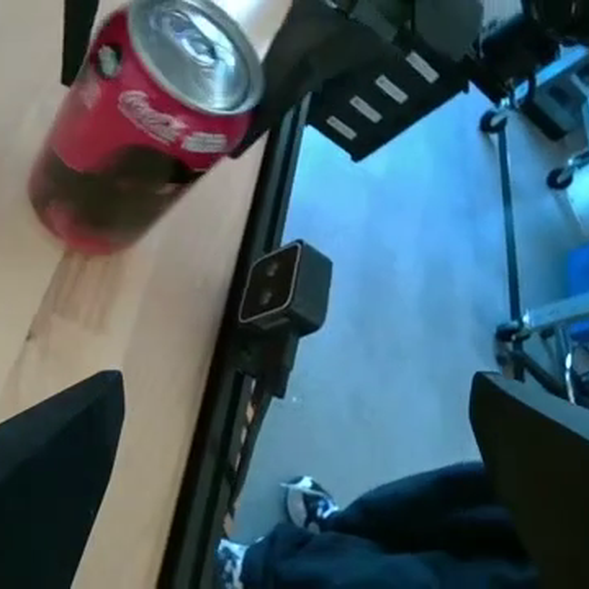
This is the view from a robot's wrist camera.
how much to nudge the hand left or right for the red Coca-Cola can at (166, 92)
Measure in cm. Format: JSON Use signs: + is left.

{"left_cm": 3.7}

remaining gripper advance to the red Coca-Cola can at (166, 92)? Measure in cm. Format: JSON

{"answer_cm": 9.4}

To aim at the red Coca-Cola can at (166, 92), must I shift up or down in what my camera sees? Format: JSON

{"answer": "up"}

